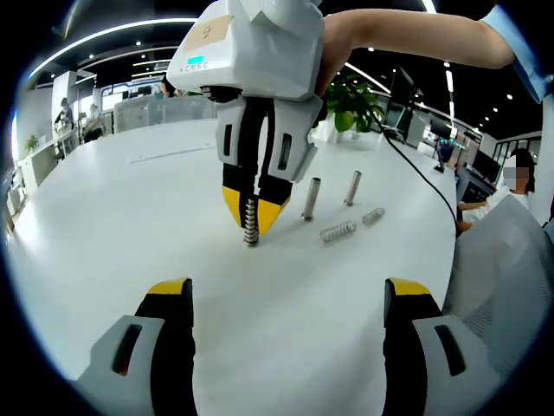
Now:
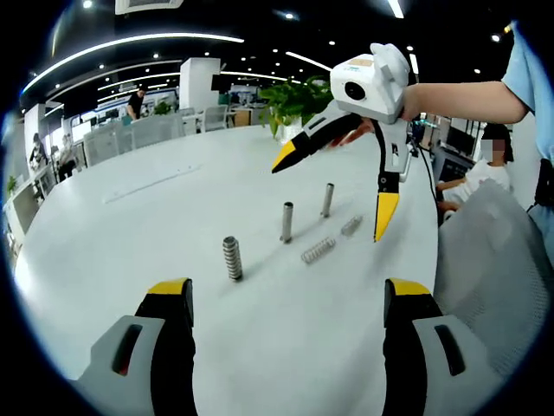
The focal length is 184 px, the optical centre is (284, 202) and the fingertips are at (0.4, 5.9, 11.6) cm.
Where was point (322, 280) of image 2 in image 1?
[338, 262]
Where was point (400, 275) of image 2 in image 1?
[406, 274]
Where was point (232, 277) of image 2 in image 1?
[247, 241]
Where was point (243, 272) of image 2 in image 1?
[259, 239]
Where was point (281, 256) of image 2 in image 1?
[300, 231]
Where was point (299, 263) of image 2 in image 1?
[317, 241]
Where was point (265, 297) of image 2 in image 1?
[278, 267]
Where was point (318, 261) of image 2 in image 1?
[336, 244]
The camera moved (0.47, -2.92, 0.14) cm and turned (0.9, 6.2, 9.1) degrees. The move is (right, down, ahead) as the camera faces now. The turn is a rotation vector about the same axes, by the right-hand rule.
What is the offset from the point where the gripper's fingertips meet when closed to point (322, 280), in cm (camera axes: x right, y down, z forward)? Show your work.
Same point in image 1: (338, 262)
Lens distortion: too large to triangulate
Depth by eye ≈ 19.2 cm
Right of the camera ≈ 4.4 cm
Down from the camera ≈ 8.8 cm
Offset = (right, down, depth) - fingertips = (4.4, 8.8, 19.2) - (0.4, 5.9, 11.6) = (4.0, 2.9, 7.6) cm
Would the fingertips close on that exact spot? no
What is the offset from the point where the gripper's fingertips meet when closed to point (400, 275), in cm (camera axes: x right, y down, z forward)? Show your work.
Same point in image 1: (406, 274)
Lens distortion: too large to triangulate
Depth by eye ≈ 19.2 cm
Right of the camera ≈ 15.3 cm
Down from the camera ≈ 9.5 cm
Offset = (right, down, depth) - fingertips = (15.3, 9.5, 19.2) - (0.4, 5.9, 11.6) = (14.9, 3.6, 7.6) cm
Would the fingertips close on that exact spot? no
